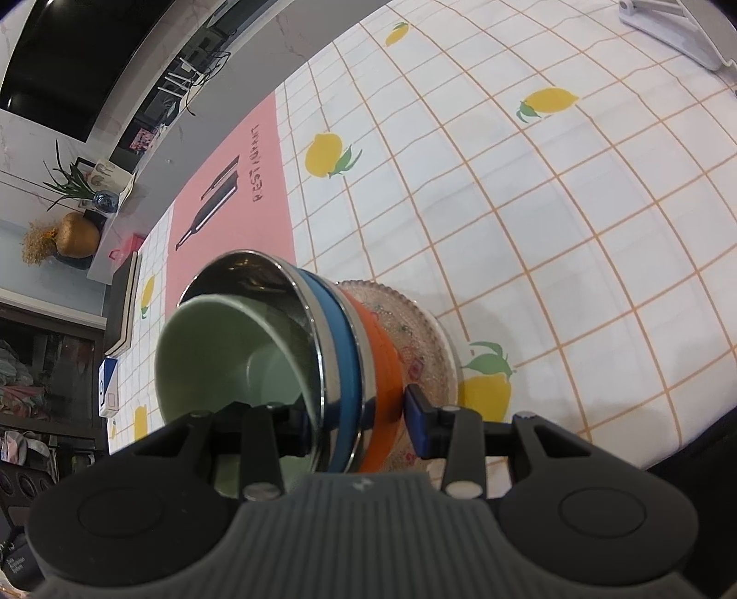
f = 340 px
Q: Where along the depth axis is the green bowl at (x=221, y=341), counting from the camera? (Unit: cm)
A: The z-distance from the camera to the green bowl at (x=221, y=341) is 16 cm.
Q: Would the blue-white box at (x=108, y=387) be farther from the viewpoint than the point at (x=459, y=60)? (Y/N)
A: Y
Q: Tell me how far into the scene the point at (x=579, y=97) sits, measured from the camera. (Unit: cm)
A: The point at (x=579, y=97) sits 18 cm from the camera.
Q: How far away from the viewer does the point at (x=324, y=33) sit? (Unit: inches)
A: Relative to the camera, the point at (x=324, y=33) sits at a depth of 43 in.
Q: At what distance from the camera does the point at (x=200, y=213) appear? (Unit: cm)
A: The depth of the point at (x=200, y=213) is 48 cm.
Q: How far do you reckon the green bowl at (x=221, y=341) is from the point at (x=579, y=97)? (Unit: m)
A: The distance of the green bowl at (x=221, y=341) from the point at (x=579, y=97) is about 0.29 m.
